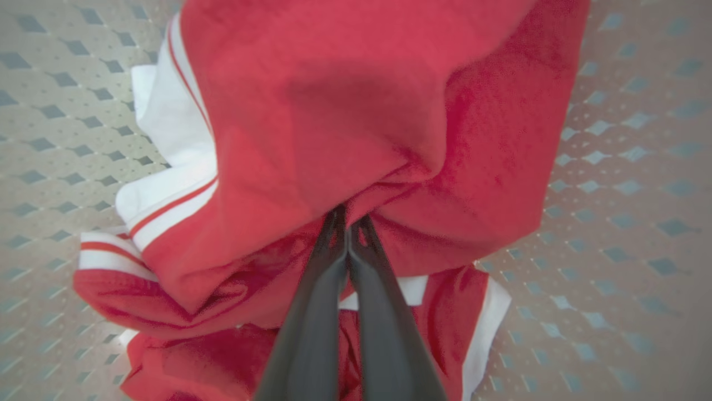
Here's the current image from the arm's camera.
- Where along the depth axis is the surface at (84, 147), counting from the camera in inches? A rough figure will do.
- 4 inches
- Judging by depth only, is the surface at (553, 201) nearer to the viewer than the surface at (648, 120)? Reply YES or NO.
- NO
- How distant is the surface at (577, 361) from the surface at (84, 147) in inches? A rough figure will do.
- 8 inches
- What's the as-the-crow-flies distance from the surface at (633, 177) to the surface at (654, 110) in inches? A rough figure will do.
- 1 inch
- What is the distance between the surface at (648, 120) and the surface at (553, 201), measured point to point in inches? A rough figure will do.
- 2 inches
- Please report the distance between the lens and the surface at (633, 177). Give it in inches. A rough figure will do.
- 3 inches
